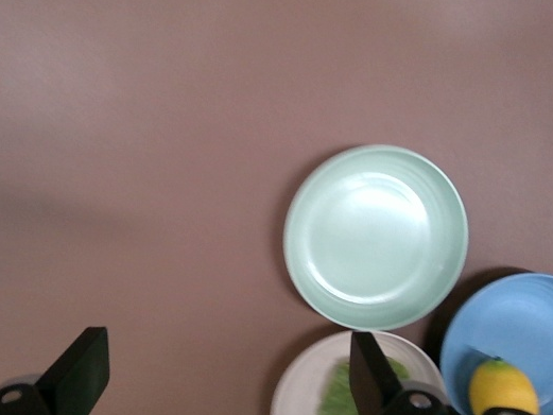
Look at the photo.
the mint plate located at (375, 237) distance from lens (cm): 46
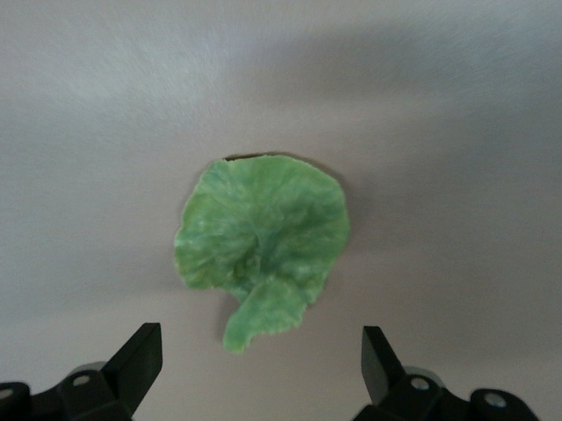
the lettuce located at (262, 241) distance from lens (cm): 22
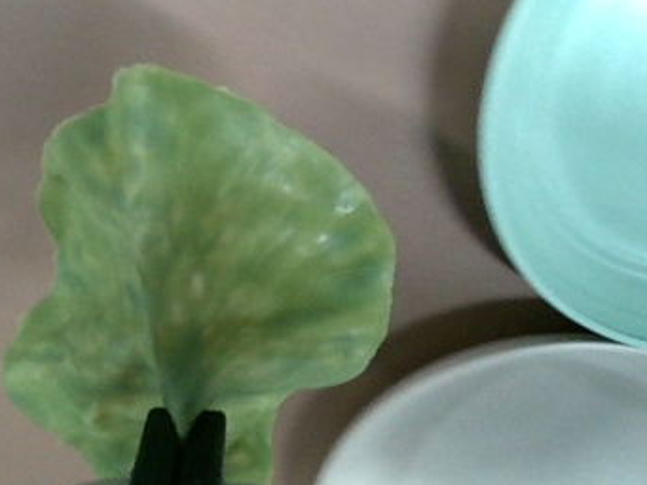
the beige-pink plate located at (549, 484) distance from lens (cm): 36
